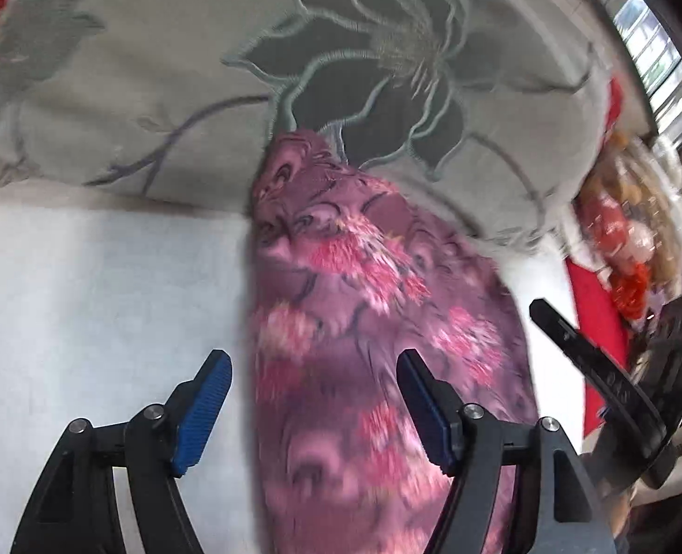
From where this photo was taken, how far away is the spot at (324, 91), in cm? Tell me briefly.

The spot at (324, 91) sits 14.3 cm from the camera.

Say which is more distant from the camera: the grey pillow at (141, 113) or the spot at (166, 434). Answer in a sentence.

Of the grey pillow at (141, 113) and the spot at (166, 434), the one with the larger depth is the grey pillow at (141, 113).

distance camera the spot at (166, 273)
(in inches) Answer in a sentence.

The estimated depth of the spot at (166, 273) from the camera is 5.7 in.

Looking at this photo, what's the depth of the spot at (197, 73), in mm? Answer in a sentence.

The z-distance from the camera to the spot at (197, 73) is 115 mm.

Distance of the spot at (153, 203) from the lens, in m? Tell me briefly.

The spot at (153, 203) is at a depth of 0.155 m.

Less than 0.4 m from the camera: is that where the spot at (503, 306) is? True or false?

true

